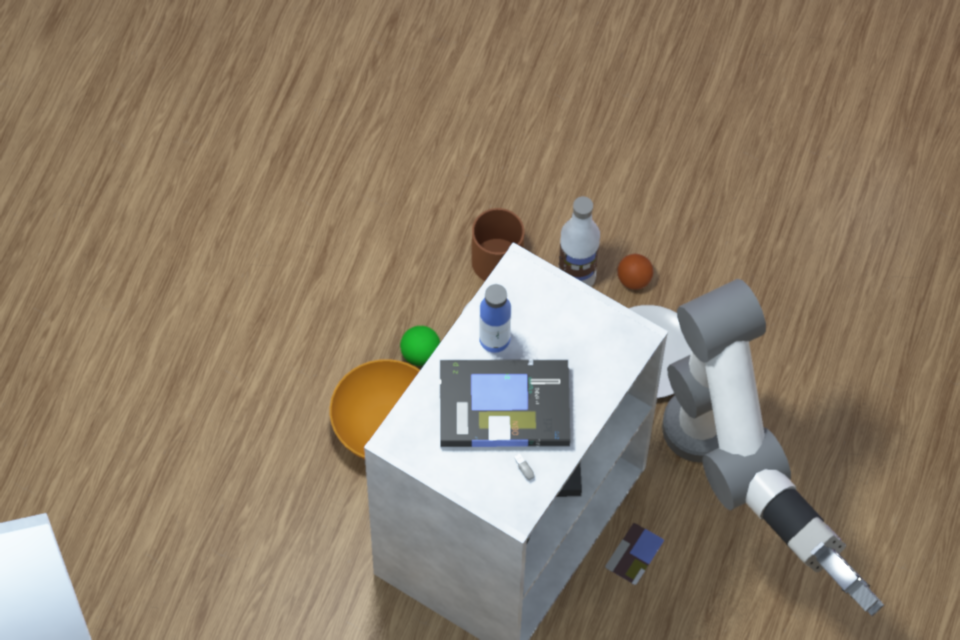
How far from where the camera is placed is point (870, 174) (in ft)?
14.185

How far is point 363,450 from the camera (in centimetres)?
408.3

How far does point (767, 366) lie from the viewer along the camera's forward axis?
417.0 centimetres

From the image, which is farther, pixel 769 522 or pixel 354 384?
pixel 354 384

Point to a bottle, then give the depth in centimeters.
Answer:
[580,243], 408.8 centimeters

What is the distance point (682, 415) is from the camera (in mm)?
4050

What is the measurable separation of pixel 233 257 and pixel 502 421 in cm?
81.8

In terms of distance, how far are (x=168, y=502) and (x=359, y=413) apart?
321mm

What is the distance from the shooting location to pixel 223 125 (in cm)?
435.3

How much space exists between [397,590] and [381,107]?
837 millimetres

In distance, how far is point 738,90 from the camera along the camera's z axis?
4391 mm

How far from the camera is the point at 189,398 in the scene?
4136mm

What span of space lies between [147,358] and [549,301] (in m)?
0.781

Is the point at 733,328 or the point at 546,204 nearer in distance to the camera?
the point at 733,328

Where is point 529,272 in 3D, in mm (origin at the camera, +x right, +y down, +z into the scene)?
(68, -66, 3708)

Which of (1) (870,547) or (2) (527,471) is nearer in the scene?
(2) (527,471)

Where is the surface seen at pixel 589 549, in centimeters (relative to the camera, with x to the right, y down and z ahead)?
(16.4, 34.5, 402.8)

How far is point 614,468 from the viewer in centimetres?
408.0
